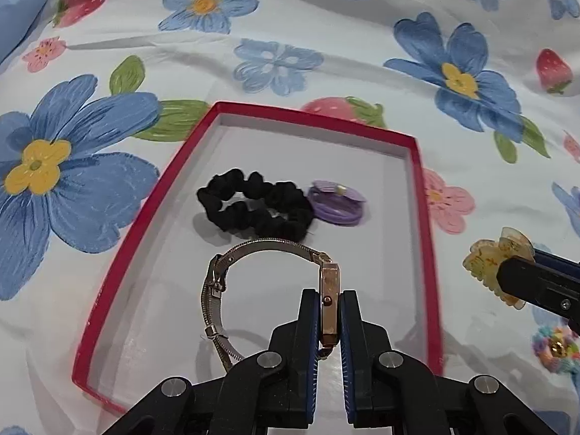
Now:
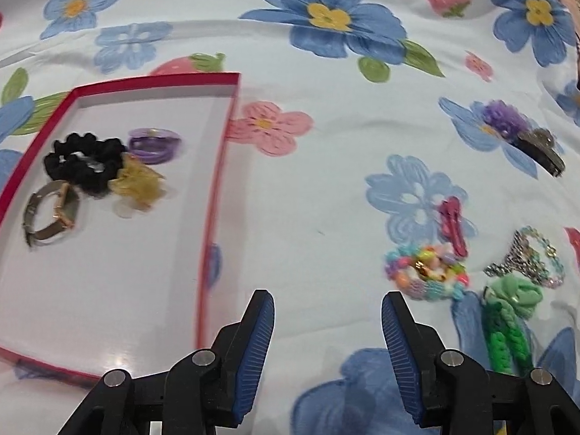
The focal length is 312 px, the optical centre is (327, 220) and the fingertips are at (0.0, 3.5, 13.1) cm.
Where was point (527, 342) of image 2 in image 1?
out of view
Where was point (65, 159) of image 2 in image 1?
[232, 199]
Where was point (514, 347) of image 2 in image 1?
out of view
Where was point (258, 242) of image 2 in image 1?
[452, 321]
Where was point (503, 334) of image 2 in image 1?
out of view
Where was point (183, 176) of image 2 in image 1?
[376, 244]
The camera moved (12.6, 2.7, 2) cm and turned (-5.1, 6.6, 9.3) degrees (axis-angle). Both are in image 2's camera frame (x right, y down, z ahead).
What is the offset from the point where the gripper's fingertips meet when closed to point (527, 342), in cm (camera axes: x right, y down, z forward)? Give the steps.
In image 1: out of view, so can't triangulate
Estimated depth ≈ 19.1 cm
Right of the camera ≈ 15.4 cm
Down from the camera ≈ 9.5 cm
From the fingertips = (right, down, depth) - fingertips = (15.4, 9.5, 19.1) - (0.0, 3.5, 13.1) = (15.4, 6.0, 6.0) cm
Is that point where the fingertips would close? no
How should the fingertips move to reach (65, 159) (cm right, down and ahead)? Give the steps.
In image 1: (232, 199)
Lens distortion: too large to triangulate
Estimated depth ≈ 20.5 cm
Right of the camera ≈ -23.9 cm
Down from the camera ≈ -5.6 cm
From the fingertips = (right, down, depth) - fingertips = (-23.9, -5.6, 20.5) - (0.0, 3.5, 13.1) = (-23.9, -9.1, 7.4) cm
Is that point where the fingertips would close? no
